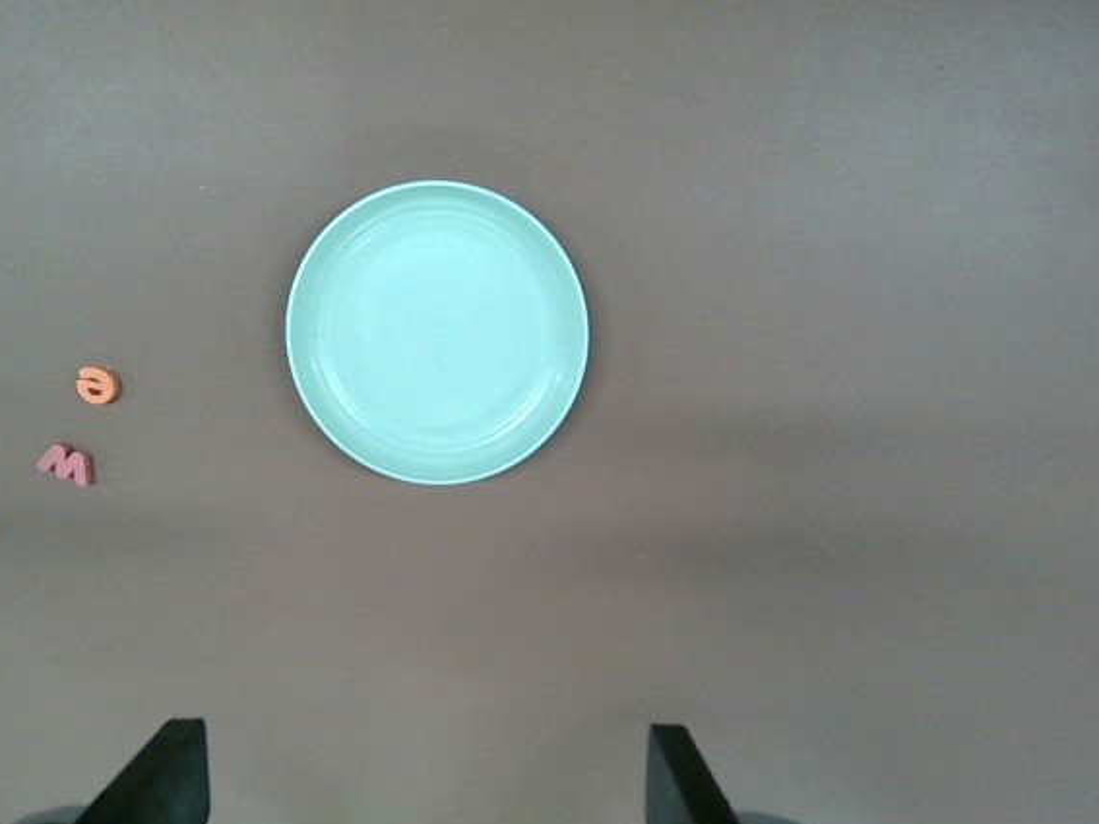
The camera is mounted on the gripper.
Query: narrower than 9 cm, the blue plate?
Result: No
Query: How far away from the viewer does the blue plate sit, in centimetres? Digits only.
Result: 50.9
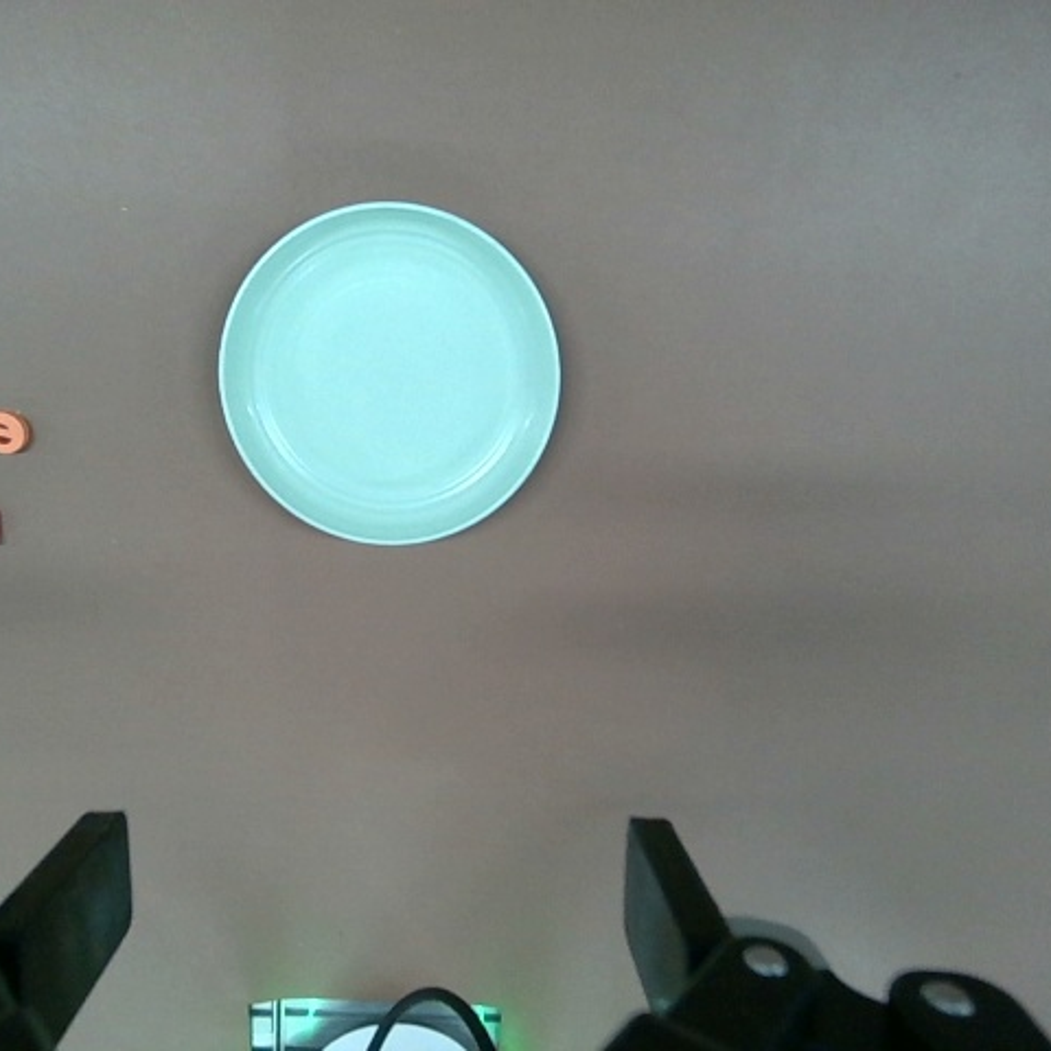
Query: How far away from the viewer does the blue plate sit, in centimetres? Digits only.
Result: 50.7
